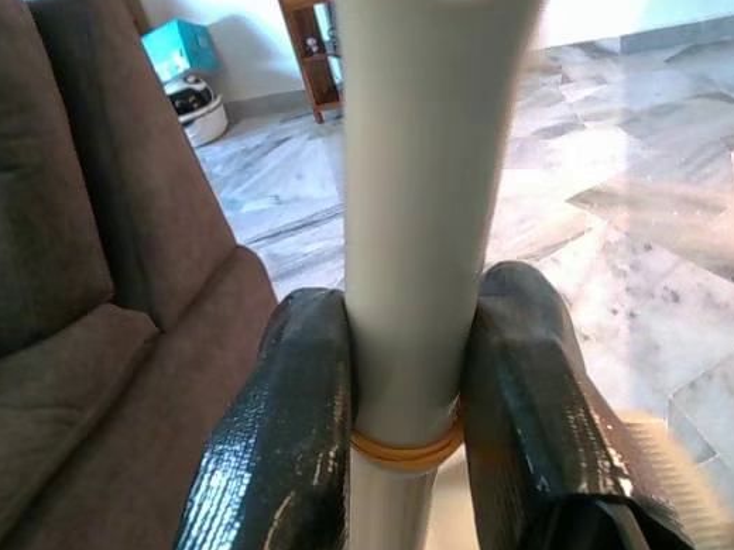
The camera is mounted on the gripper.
Input: Measure the straight-line distance from the spot at pixel (700, 327) to the spot at pixel (448, 351).
[A] 0.706 m
[B] 1.678 m
[C] 1.089 m
[D] 0.458 m
Output: C
Input: What depth would a depth sensor at the camera report for the spot at pixel (655, 378)?
[A] 0.454 m
[B] 0.951 m
Output: B
Input: Judge whether the spot at pixel (398, 426) lies more than 0.2 m away from the camera.
[A] No
[B] Yes
Output: A
Input: Which of the spot at pixel (448, 351) or the spot at pixel (706, 274) is the shorter distance from the camera?
[A] the spot at pixel (448, 351)
[B] the spot at pixel (706, 274)
Output: A
